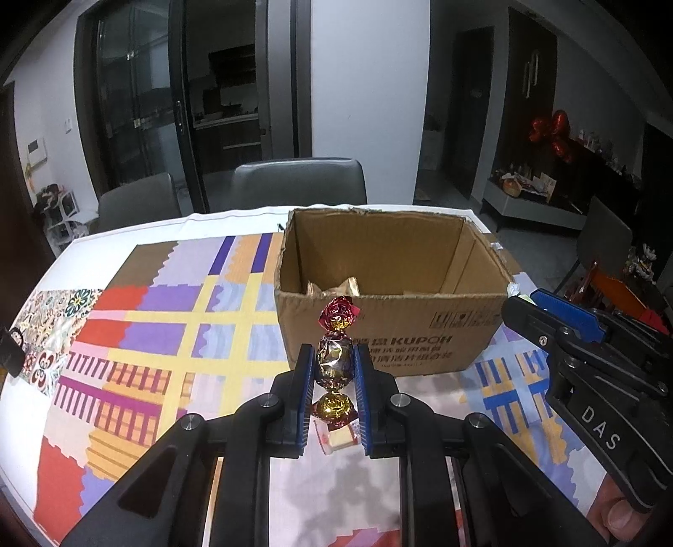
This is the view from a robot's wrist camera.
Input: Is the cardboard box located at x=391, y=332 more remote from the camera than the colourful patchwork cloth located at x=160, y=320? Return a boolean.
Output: False
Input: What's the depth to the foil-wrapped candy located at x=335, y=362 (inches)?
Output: Approximately 4.2 in
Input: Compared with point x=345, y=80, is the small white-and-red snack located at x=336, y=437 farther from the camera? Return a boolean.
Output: False
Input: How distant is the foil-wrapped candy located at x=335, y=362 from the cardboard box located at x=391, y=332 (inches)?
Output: Approximately 5.2 in
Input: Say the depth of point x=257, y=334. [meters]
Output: Approximately 0.354 m
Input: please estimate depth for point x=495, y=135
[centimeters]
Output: Approximately 178.8 cm
